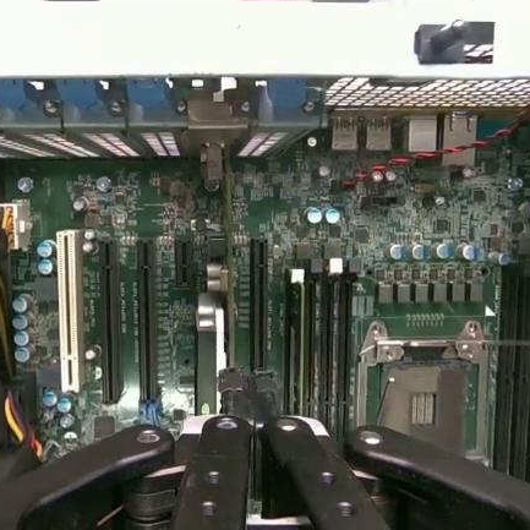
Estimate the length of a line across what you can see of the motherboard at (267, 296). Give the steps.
Real span ≈ 27.2 cm
Opposite edges: (12, 301), (499, 292)
Span in the image = √((499 − 12)² + (301 − 292)²) = 487 px
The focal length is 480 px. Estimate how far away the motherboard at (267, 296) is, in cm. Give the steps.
Depth = focal length × real span / span in the image = 480 × 27.2 / 487 = 26.8 cm
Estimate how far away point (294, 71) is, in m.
0.11
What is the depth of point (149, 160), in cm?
26.1
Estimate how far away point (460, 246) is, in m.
0.27
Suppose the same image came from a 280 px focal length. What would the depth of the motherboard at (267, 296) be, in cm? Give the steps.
Depth = focal length × real span / span in the image = 280 × 27.2 / 487 = 15.6 cm
